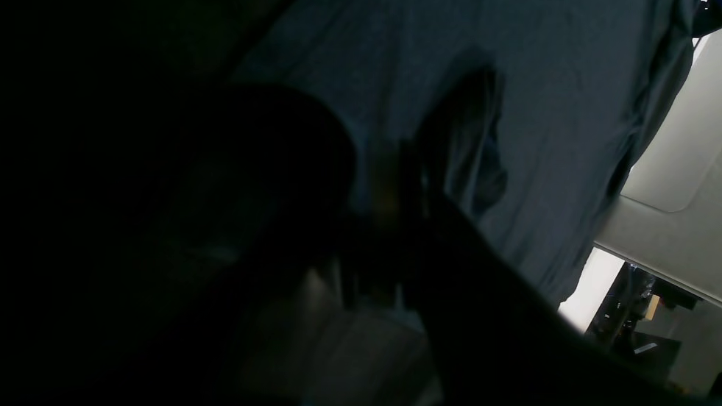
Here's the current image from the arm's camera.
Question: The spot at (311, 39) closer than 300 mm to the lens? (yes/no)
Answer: Yes

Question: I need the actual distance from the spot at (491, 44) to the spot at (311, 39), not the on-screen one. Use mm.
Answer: 116 mm

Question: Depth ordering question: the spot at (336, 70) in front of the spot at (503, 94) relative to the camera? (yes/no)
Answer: Yes

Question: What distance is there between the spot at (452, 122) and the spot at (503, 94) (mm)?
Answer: 53 mm

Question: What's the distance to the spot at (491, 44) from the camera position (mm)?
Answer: 205 mm

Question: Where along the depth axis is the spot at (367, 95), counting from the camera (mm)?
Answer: 160 mm

